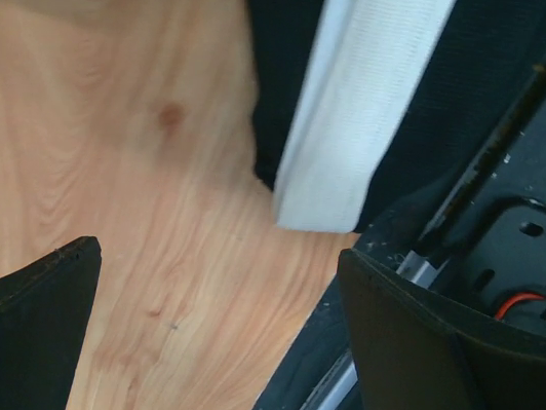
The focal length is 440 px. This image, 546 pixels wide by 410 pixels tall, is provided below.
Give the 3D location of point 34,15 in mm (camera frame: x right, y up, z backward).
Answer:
(-113, 90, -196)

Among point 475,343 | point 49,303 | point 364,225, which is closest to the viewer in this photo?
point 475,343

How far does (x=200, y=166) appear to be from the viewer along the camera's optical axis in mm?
229

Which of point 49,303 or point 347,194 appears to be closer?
point 49,303

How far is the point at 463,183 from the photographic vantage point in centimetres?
23.4

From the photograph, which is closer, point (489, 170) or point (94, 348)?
point (489, 170)

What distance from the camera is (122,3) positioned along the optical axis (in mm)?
193

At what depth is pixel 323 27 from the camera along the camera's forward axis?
0.177 m

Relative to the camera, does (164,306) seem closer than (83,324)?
No

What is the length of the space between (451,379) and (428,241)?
17.6cm

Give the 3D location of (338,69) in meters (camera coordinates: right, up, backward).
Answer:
(0.026, 0.054, -0.181)

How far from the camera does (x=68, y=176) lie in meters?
0.235

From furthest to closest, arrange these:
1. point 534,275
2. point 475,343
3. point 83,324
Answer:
1. point 534,275
2. point 83,324
3. point 475,343

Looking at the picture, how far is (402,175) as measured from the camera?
207 millimetres

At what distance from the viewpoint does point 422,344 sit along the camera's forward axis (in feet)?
0.299

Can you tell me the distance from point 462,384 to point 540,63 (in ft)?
0.588

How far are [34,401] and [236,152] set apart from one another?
0.498ft

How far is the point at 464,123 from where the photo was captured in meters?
0.198

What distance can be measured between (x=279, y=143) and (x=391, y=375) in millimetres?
118

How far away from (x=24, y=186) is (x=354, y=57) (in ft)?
0.628

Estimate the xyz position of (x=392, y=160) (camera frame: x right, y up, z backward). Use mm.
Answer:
(51, 19, -201)

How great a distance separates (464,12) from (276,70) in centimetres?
7.3

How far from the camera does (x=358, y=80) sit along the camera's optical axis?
0.597 feet
